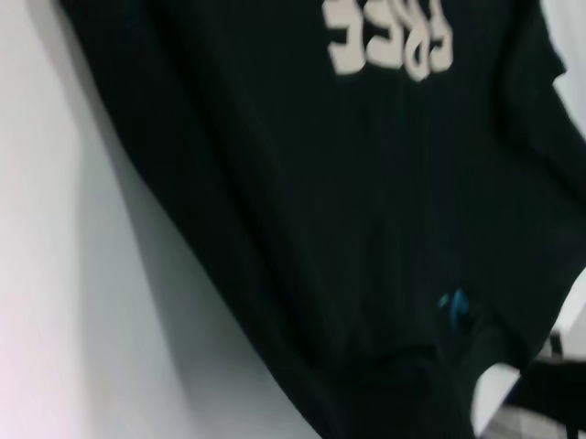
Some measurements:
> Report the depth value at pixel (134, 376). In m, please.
Maybe 0.17 m.
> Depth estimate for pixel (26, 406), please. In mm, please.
Close to 142 mm.
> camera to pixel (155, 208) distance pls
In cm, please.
The depth is 18 cm.
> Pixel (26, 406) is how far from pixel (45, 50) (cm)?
Just about 9 cm.
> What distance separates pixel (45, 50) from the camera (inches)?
Estimated at 6 in.
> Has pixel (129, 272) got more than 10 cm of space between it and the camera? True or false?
True.
